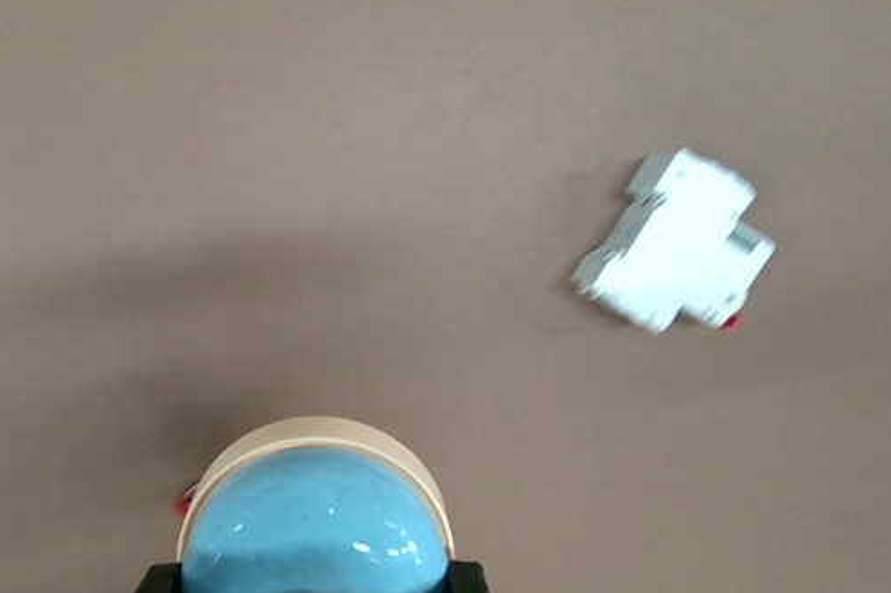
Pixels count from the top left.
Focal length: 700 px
What's the grasp width for the white circuit breaker?
2.6 in wide.
Find the distance between the white circuit breaker and the camera.
Roughly 12.7 in.
